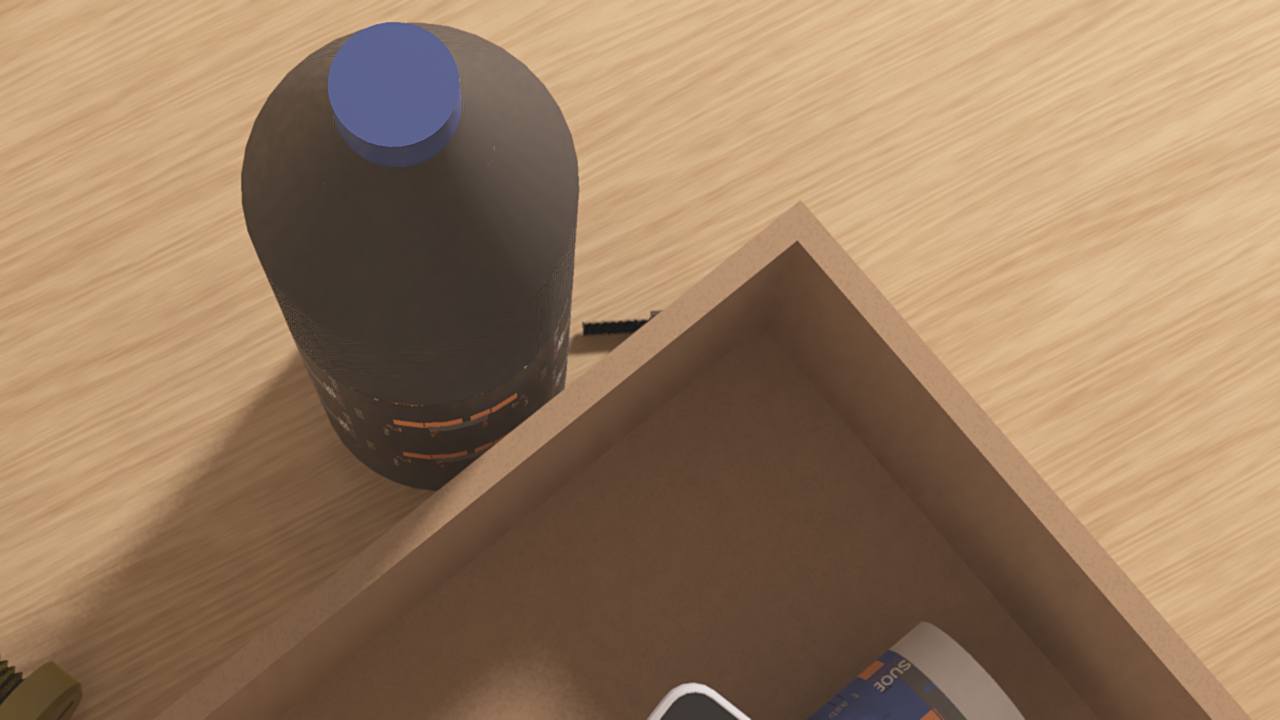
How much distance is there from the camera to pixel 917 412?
75.9 cm

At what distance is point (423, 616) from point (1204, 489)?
28.1 cm

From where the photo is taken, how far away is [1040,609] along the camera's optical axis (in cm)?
79.7

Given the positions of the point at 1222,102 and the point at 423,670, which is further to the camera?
the point at 1222,102

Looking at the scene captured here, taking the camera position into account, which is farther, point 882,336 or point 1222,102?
point 1222,102

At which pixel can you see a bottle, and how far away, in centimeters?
[418,240], 58.4 centimeters

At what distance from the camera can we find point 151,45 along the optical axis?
871mm

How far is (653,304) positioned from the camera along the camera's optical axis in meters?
0.86

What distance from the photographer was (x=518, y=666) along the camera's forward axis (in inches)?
32.50

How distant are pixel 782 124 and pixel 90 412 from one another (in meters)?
0.27

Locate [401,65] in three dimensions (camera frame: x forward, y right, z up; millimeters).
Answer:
(547, -55, 67)

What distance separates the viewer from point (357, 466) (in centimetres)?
84.1

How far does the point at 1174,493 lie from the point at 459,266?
0.36 metres

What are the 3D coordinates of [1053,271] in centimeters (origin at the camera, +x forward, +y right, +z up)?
(86.7, 15.0, 3.2)

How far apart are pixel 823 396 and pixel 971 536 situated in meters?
0.08

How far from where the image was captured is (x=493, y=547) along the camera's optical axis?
834 millimetres

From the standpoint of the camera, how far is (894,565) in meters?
0.84

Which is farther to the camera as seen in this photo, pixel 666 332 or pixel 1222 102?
pixel 1222 102
